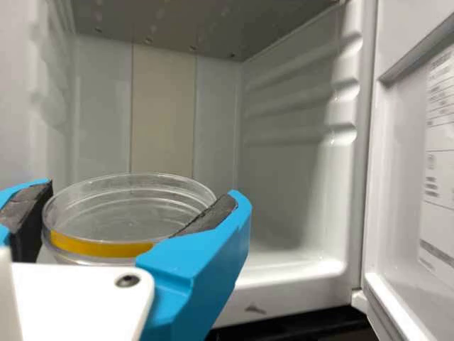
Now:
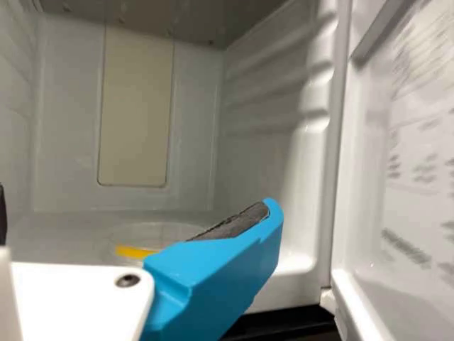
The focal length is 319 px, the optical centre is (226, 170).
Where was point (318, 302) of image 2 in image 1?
[349, 303]
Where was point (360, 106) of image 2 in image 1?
[387, 122]
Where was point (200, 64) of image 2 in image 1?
[221, 76]
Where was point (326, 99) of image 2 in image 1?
[353, 114]
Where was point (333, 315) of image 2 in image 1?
[365, 314]
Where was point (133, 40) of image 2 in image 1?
[158, 57]
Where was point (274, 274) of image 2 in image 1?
[309, 278]
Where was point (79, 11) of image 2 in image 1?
[109, 31]
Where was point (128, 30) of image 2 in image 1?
[153, 47]
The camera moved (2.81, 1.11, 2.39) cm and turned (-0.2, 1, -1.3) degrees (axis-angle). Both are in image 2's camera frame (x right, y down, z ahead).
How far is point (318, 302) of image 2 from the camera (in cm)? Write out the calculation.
Match in image 1: (349, 303)
Lens distortion: small
Corrected for the turn = (349, 303) rotated by (0.2, -1, 1.3) degrees = (339, 304)
Parallax in x = 339 - 318 = 21 px
Pixels from centre = 339 - 226 = 113 px
Depth = (focal length * move right - pixels from centre * move ahead) / parallax = (319 * 2.81 - 113 * 2.39) / 21 = (896.39 - 270.07) / 21 = 626.32 / 21 = 29.8 cm
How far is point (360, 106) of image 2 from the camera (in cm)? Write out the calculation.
Match in image 1: (387, 122)
Lens distortion: small
Corrected for the turn = (387, 122) rotated by (0.2, -1, 1.3) degrees = (381, 125)
Parallax in x = 381 - 360 = 21 px
Pixels from centre = 381 - 226 = 155 px
Depth = (focal length * move right - pixels from centre * move ahead) / parallax = (319 * 2.81 - 155 * 2.39) / 21 = (896.39 - 370.45) / 21 = 525.94 / 21 = 25.0 cm
